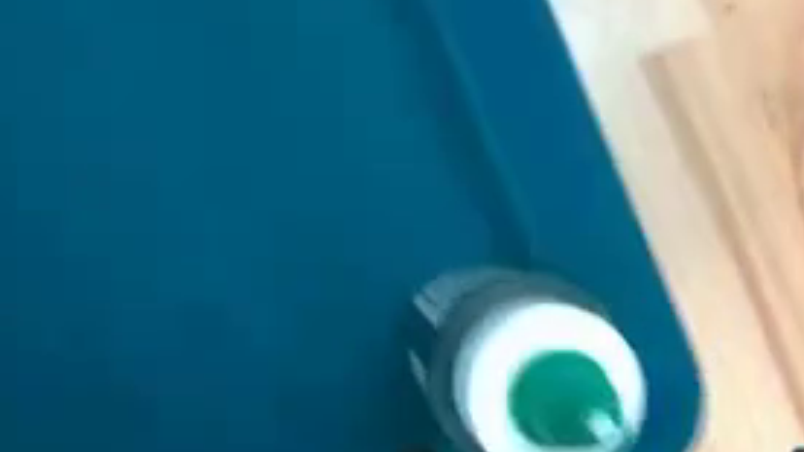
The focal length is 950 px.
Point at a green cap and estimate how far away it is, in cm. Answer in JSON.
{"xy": [566, 400], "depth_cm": 14.2}
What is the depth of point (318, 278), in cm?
23.5
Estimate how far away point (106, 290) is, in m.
0.226
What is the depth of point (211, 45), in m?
0.226
